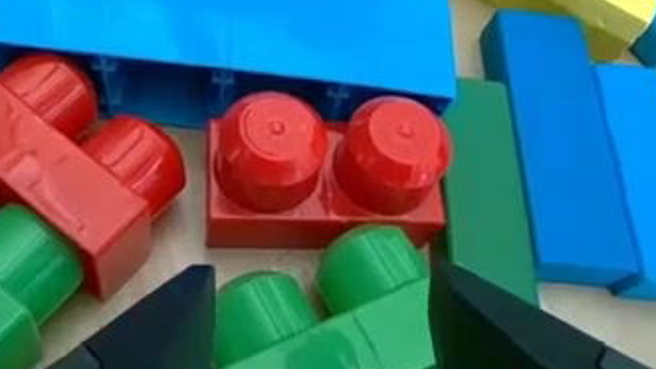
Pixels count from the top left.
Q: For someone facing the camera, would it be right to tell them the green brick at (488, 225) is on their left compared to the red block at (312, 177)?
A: yes
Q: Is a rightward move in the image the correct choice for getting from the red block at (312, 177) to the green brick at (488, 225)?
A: yes
